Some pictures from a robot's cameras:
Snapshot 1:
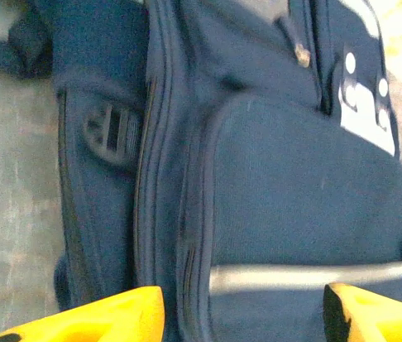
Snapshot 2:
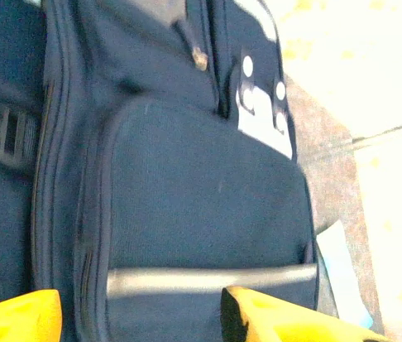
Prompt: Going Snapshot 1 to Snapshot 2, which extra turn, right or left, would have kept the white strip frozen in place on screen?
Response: left

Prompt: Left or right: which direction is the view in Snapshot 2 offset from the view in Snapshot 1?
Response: right

